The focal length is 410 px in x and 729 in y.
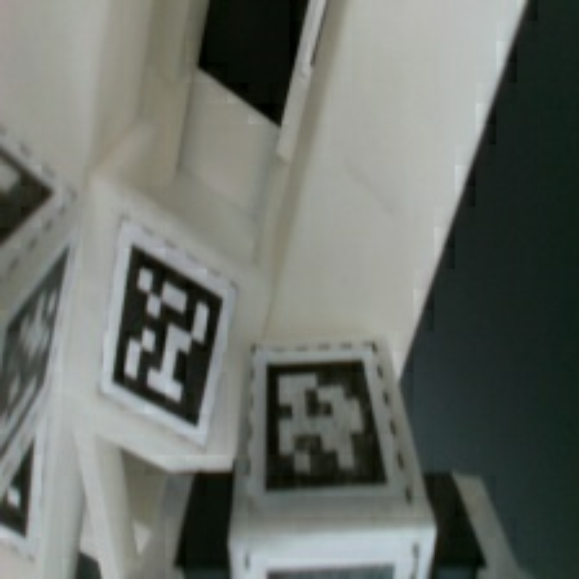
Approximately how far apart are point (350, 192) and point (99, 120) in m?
0.055

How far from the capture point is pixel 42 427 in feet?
0.334

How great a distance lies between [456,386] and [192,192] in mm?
139

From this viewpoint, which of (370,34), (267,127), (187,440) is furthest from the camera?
(267,127)

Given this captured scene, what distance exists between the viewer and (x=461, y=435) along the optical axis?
213 mm

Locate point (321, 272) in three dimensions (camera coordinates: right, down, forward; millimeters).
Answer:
(6, -2, 93)

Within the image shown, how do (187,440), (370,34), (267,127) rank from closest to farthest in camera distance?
1. (370,34)
2. (187,440)
3. (267,127)

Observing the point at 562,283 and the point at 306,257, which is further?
the point at 562,283

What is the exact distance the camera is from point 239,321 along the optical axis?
3.85 inches

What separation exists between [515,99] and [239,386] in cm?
14.4

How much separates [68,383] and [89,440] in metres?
0.014

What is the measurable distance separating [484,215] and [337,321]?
0.121 m

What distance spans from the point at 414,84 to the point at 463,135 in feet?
0.040

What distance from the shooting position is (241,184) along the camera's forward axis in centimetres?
18.4

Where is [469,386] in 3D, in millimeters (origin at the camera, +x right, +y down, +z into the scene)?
(88, 29, 206)

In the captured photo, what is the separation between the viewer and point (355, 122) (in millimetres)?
86

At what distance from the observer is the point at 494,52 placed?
8.1cm

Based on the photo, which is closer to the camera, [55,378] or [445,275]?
[55,378]

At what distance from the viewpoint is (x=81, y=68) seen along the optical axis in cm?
8.3

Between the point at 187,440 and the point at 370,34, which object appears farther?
the point at 187,440

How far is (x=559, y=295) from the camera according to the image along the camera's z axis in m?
0.196

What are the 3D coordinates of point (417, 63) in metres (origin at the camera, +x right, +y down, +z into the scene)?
(0.025, -0.025, 0.082)

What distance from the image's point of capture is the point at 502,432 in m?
0.213
